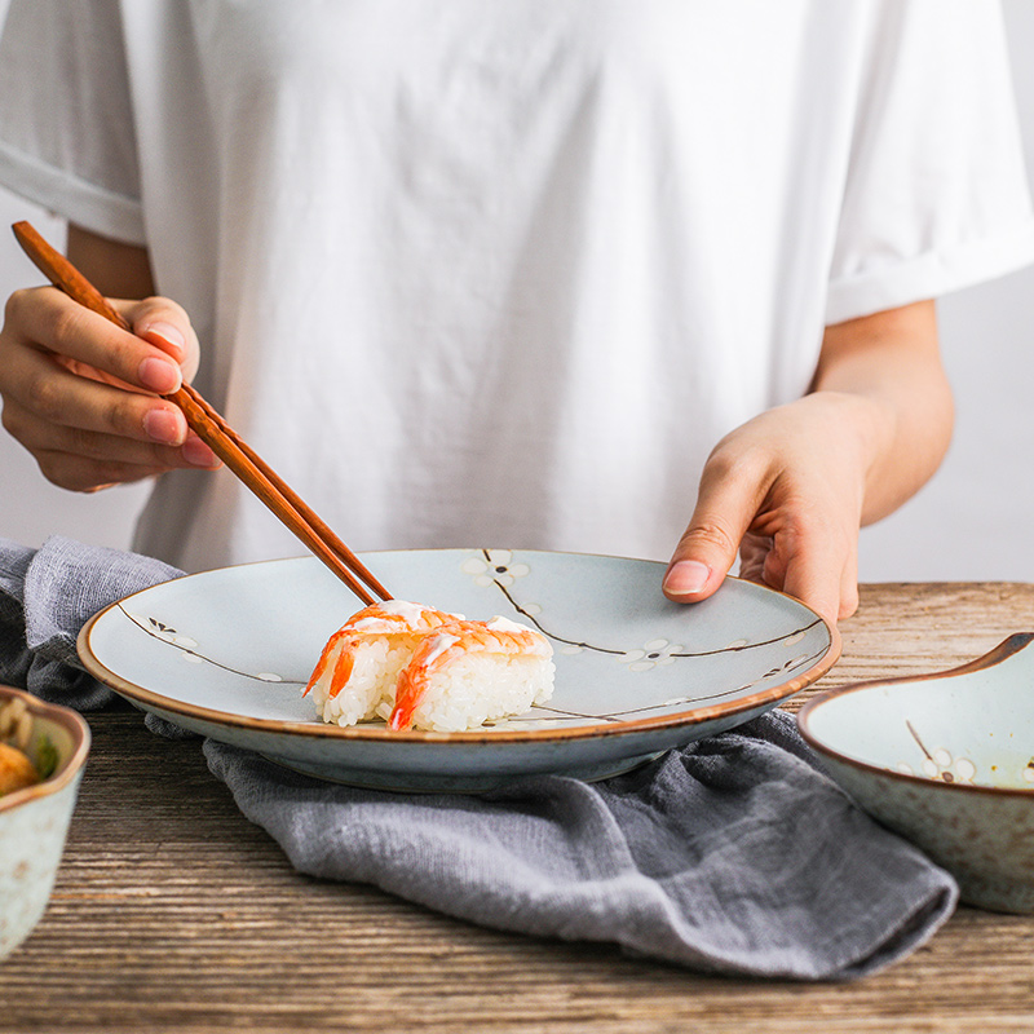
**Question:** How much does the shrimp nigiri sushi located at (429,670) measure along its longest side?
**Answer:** About 7.9 cm, I think.

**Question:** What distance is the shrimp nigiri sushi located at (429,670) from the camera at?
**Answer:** Around 53.0 cm.

